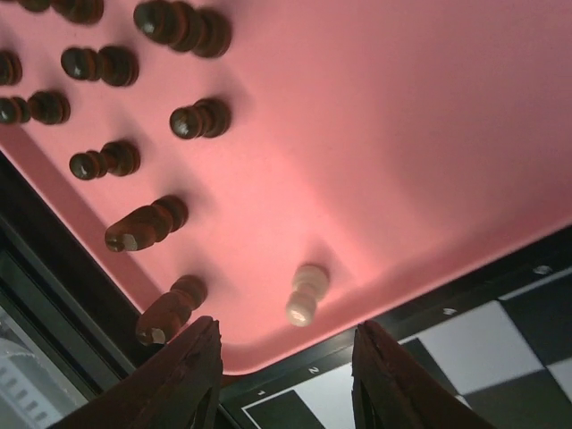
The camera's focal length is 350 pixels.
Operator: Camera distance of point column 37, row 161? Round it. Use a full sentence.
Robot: The range from the camera to point column 37, row 161 is 17 centimetres.
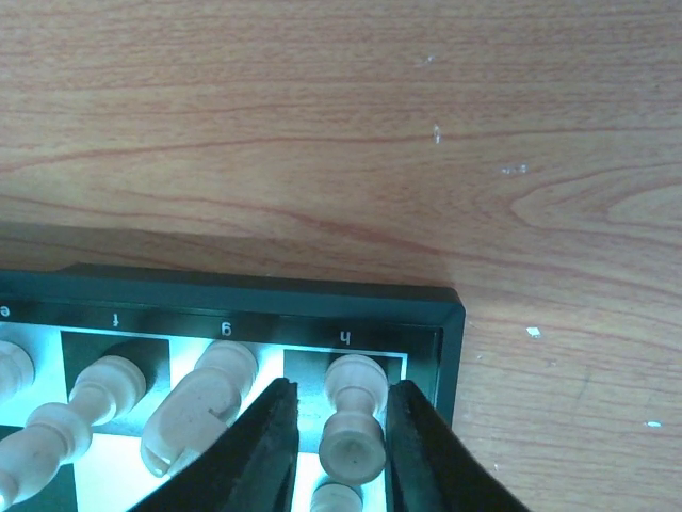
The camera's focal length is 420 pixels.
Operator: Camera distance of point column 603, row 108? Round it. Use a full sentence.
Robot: The range from the camera to point column 603, row 108 is 11 centimetres.
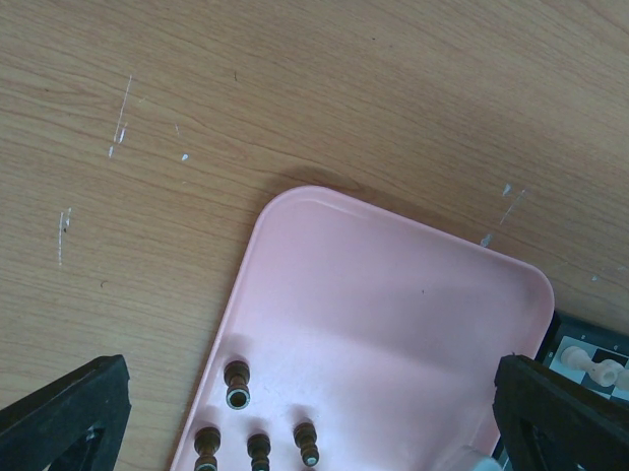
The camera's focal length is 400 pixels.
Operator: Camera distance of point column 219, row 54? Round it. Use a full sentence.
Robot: The range from the camera to point column 219, row 54 is 22 centimetres.
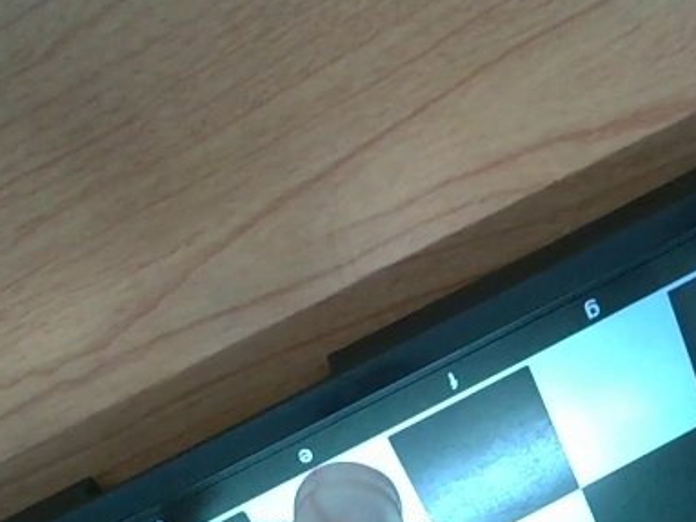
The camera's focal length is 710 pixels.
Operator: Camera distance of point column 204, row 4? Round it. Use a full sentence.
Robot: The range from the camera to point column 204, row 4 is 14 centimetres.
